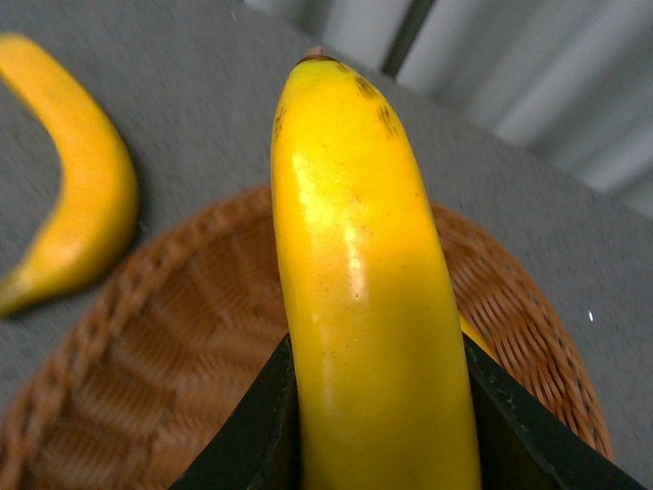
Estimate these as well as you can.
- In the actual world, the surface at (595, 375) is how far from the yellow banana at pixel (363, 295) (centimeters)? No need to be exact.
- 31 cm
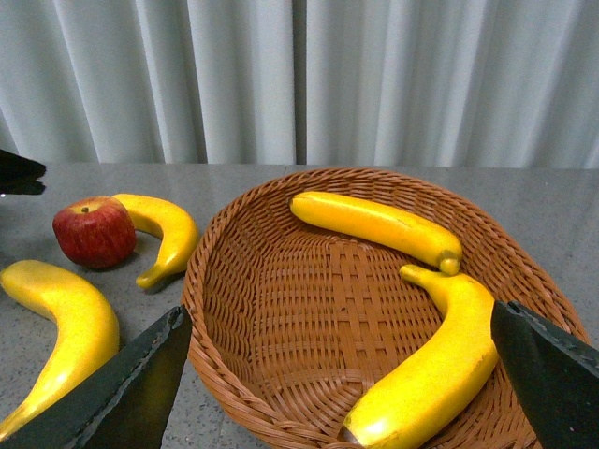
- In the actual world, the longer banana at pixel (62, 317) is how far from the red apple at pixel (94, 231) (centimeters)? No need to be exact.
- 10 cm
